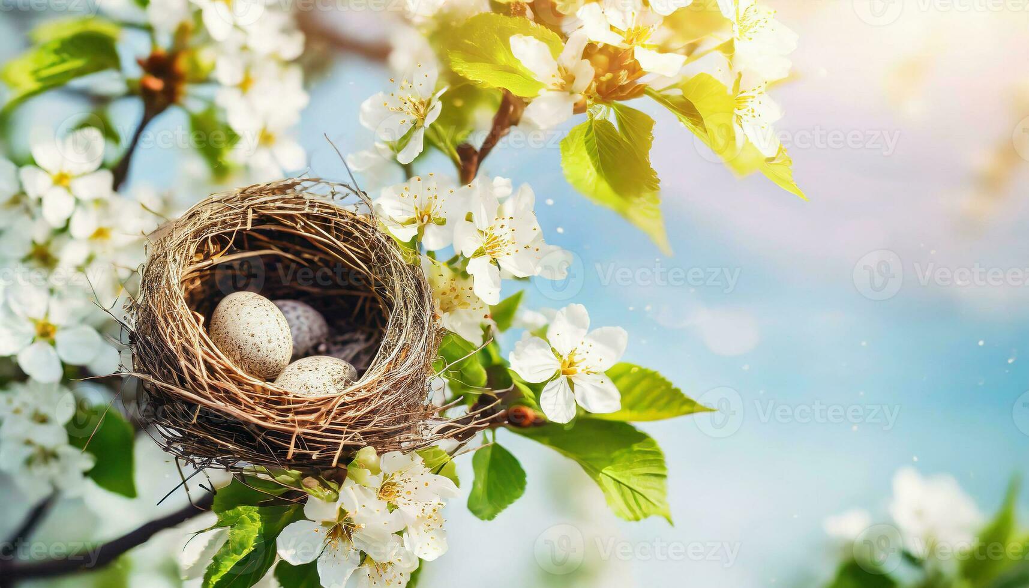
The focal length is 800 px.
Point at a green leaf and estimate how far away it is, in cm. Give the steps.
Position in the image: (613, 464)
Edge pixels: (512, 428), (671, 513)
Span in pixels = √((671 − 512)² + (513 − 428)²) = 180 px
Physical span ≈ 5.0 cm
Distance = focal length × physical span / span in pixels = 800 × 5.0 / 180 = 22.2 cm
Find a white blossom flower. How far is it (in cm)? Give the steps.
Position in the image: (500, 236)
Edge pixels: (498, 302), (501, 178)
Span in pixels = √((501 − 498)² + (302 − 178)²) = 124 px
Physical span ≈ 3.2 cm
Distance = focal length × physical span / span in pixels = 800 × 3.2 / 124 = 20.6 cm
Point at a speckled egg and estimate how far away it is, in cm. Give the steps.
Position in the image: (252, 333)
Edge pixels: (222, 299), (283, 369)
Span in pixels = √((283 − 222)² + (369 − 299)²) = 93 px
Physical span ≈ 2.6 cm
Distance = focal length × physical span / span in pixels = 800 × 2.6 / 93 = 22.4 cm
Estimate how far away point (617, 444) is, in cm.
22.3
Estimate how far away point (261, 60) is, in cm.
27.7
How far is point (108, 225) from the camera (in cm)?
26.4
